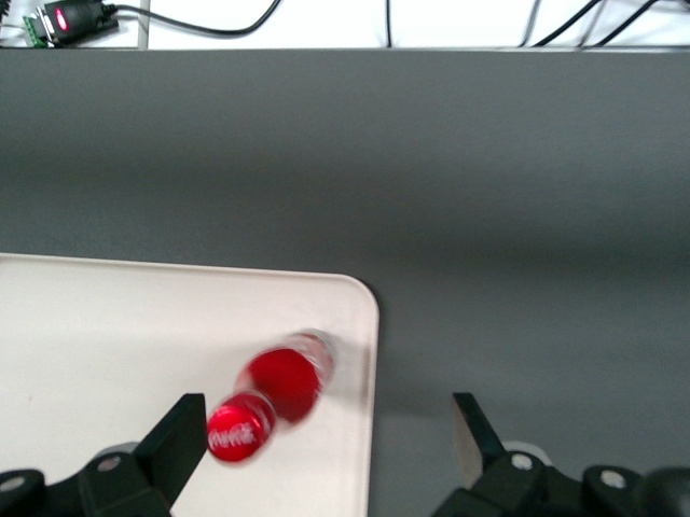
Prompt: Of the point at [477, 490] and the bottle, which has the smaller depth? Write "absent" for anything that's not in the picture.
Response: The point at [477, 490]

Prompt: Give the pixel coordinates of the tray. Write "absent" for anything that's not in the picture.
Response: [109, 324]

